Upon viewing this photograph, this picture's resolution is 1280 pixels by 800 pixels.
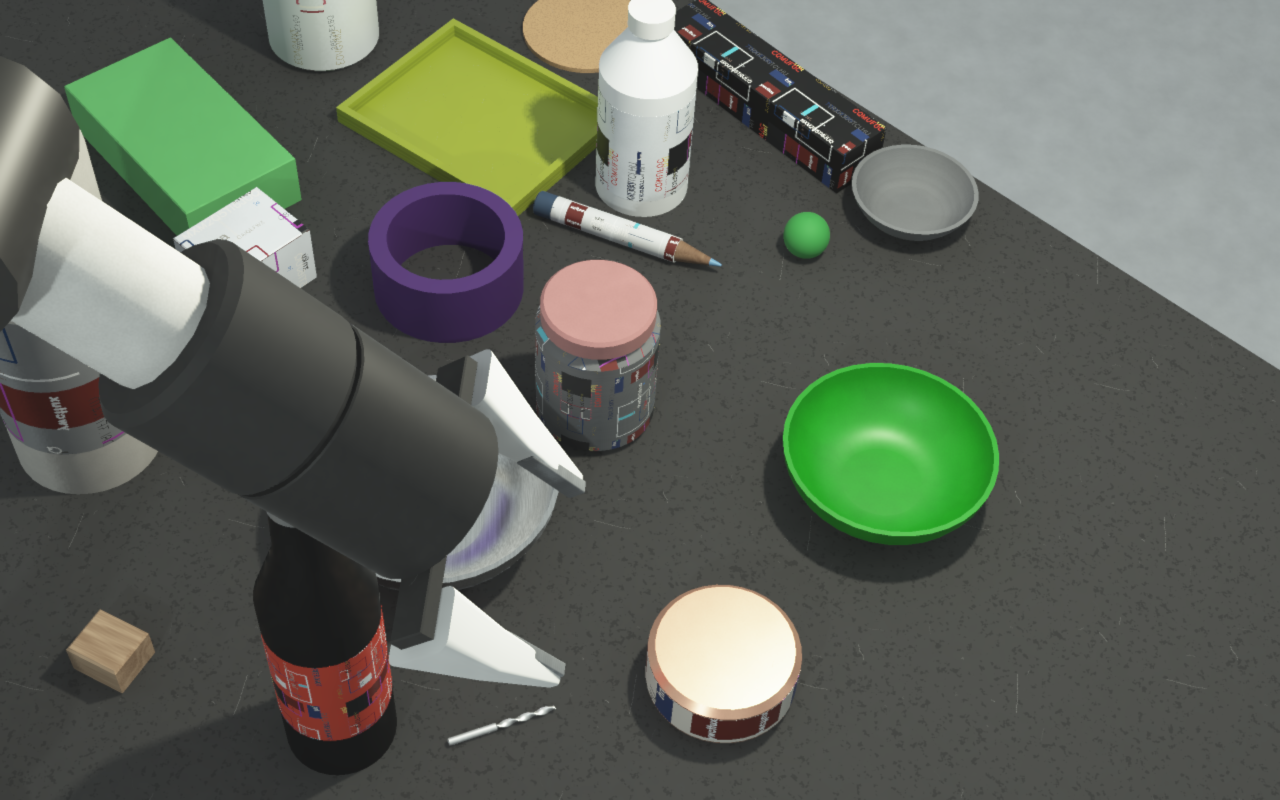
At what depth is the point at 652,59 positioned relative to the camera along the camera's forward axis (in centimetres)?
110.6

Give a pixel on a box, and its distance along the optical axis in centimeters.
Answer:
[777, 96], 122.5 centimeters

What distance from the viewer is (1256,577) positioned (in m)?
1.03

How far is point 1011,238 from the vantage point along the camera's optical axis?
120.1 centimetres

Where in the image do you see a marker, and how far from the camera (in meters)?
[618,230], 1.169 meters

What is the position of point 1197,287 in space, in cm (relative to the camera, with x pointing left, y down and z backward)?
(-78.0, -15.7, -242.1)

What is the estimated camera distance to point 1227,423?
110.6 centimetres

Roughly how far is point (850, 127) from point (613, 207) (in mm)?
175

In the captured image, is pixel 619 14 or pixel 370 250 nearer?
pixel 370 250

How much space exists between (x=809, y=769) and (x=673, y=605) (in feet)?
0.38

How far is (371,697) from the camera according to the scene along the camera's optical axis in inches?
34.82

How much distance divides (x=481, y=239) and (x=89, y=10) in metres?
0.39

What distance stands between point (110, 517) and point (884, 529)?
46.1 cm

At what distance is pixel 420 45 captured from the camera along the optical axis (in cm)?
128.0

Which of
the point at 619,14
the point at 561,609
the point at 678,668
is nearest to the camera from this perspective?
the point at 678,668

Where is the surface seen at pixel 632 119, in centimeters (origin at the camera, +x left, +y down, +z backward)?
(0.5, -18.3, -113.0)

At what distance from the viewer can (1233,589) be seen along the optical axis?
1.03m

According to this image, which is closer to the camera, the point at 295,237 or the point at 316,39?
the point at 295,237

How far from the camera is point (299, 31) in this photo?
1.24 meters
